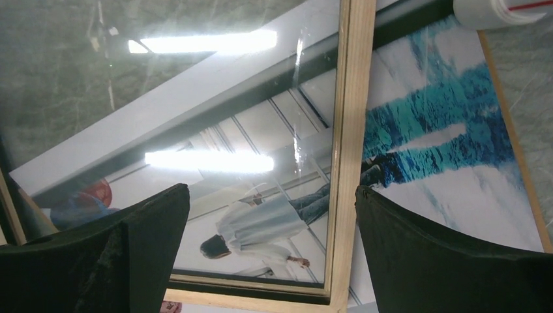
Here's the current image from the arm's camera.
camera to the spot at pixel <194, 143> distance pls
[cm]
roughly 23.0 centimeters

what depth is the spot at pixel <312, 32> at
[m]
roughly 0.195 meters

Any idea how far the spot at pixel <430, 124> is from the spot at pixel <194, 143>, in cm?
roughly 18.1 centimeters

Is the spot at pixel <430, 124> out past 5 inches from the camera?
yes

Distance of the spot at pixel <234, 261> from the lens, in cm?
roughly 26.6 centimeters

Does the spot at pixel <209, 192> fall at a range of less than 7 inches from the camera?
no

